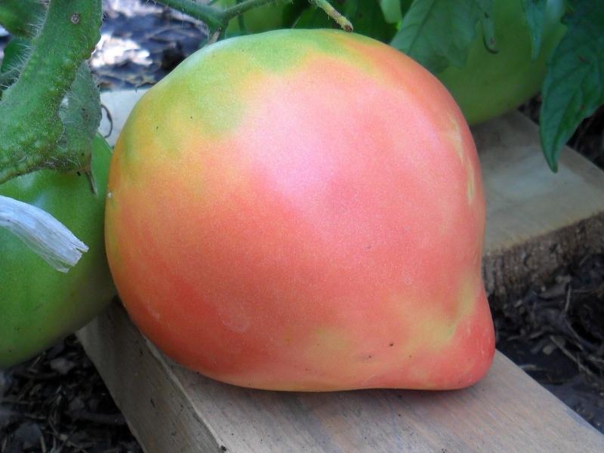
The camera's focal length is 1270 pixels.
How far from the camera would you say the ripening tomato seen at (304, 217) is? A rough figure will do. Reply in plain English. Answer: It's about 11 inches away.
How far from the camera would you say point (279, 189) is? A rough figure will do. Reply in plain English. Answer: Approximately 12 inches.
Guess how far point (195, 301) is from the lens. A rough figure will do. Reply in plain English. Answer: Point (195, 301) sits about 12 inches away.
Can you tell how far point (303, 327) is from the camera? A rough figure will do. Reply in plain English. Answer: That's 12 inches.
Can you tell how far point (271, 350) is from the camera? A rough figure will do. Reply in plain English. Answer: Depth: 12 inches.
